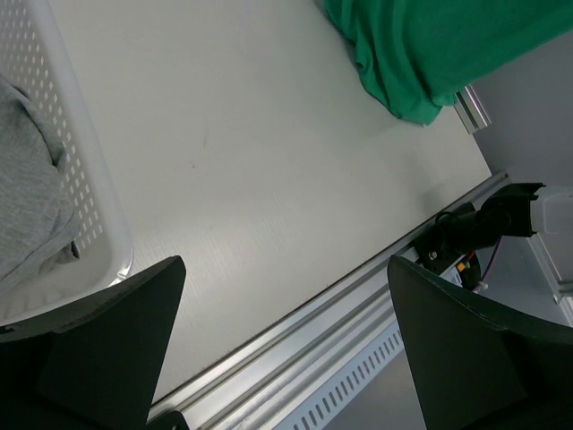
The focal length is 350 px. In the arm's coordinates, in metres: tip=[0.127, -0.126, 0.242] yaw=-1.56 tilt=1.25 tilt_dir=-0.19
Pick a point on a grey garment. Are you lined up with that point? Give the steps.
Grey garment: at (38, 223)
Going straight down, the gripper lands at: (165, 301)
Offset right in the picture: about -0.104 m
Offset up in the picture: about 0.037 m
Picture right, in the arm's axes = (cos(yaw), sin(yaw)) = (cos(-1.56), sin(-1.56)) = (0.011, -1.000)
Picture up, in the arm's axes = (-sin(yaw), cos(yaw)) = (1.000, 0.011)
Move = offset right * picture right + offset up * picture up = -0.104 * (0.011, -1.000) + 0.037 * (1.000, 0.011) = (0.036, 0.104) m
Target = tip + move = (0.127, -0.126) + (0.036, 0.104) = (0.163, -0.022) m
Distance to move = sqrt(0.036^2 + 0.104^2) = 0.110 m
Lined up (within 0.02 m)? 0.110 >= 0.02, so no
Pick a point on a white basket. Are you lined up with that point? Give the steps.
White basket: at (34, 62)
Going straight down, the gripper lands at: (165, 301)
Offset right in the picture: about -0.131 m
Offset up in the picture: about 0.165 m
Picture right, in the arm's axes = (cos(yaw), sin(yaw)) = (cos(-1.56), sin(-1.56)) = (0.011, -1.000)
Picture up, in the arm's axes = (-sin(yaw), cos(yaw)) = (1.000, 0.011)
Move = offset right * picture right + offset up * picture up = -0.131 * (0.011, -1.000) + 0.165 * (1.000, 0.011) = (0.164, 0.133) m
Target = tip + move = (0.127, -0.126) + (0.164, 0.133) = (0.291, 0.007) m
Distance to move = sqrt(0.164^2 + 0.133^2) = 0.211 m
Lined up (within 0.02 m)? 0.211 >= 0.02, so no
